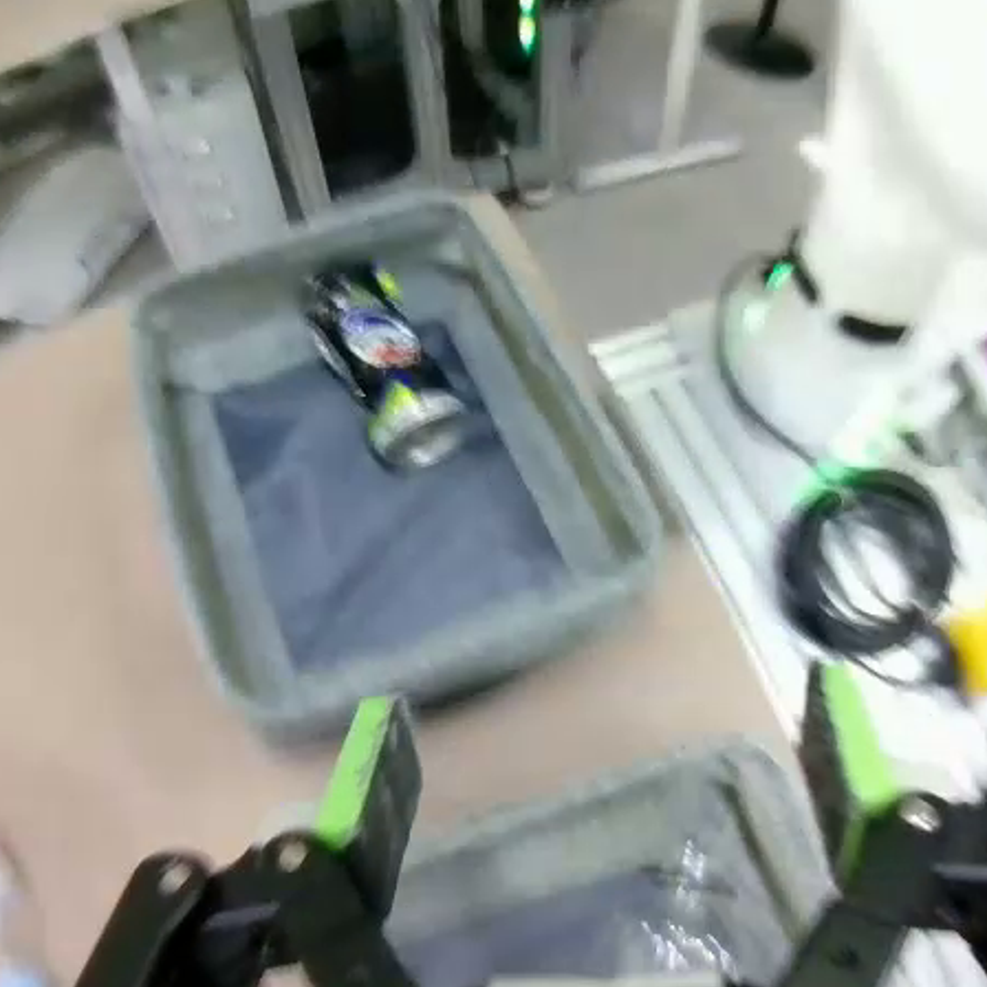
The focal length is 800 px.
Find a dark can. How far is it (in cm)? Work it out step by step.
Position in the image: (371, 346)
Endpoints: (347, 384), (419, 345)
Span in pixels = √((419 - 347)² + (384 - 345)²) = 82 px
True span ≈ 4.8 cm
Depth = focal length · true span / span in pixels = 800 · 4.8 / 82 = 46.8 cm
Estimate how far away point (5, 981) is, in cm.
33.9
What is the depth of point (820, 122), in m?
1.94
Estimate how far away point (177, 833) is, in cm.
38.5
